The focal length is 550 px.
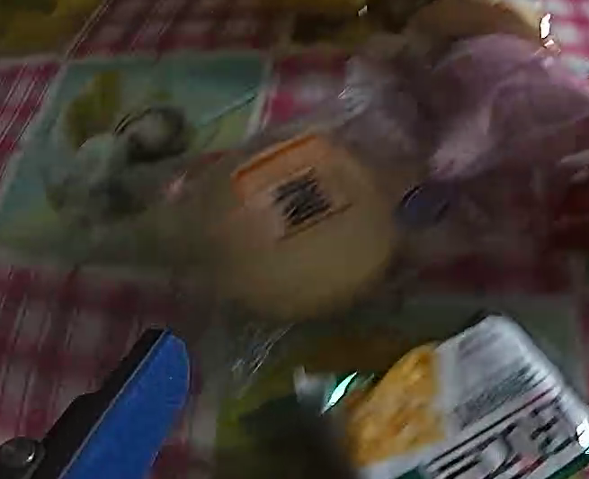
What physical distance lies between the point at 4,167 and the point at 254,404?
17.2 cm

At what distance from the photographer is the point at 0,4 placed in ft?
1.119

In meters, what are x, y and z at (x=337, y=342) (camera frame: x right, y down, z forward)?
(0.013, 0.034, 0.179)

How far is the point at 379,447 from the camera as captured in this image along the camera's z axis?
0.432ft

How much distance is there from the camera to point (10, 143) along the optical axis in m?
0.255

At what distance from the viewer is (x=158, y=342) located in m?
0.111

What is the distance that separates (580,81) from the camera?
14.7cm

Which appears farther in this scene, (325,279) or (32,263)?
(32,263)

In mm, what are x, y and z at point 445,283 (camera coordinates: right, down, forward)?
(52, 16, 185)

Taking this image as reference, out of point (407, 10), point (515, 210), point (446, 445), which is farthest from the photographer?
point (407, 10)

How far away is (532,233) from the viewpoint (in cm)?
18.9

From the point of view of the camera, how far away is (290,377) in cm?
17.5

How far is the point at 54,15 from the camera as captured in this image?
31.6 cm

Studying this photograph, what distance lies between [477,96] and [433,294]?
0.225 feet

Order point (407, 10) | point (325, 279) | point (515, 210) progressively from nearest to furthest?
1. point (325, 279)
2. point (515, 210)
3. point (407, 10)

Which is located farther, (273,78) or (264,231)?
(273,78)

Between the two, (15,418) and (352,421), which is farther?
(15,418)

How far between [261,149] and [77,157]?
4.70 inches

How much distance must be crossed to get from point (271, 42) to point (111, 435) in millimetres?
222

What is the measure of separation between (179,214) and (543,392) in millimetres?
120

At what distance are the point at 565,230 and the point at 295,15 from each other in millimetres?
179

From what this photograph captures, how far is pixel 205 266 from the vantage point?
169 mm

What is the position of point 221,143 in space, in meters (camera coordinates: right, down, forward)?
(-0.032, -0.040, 0.233)
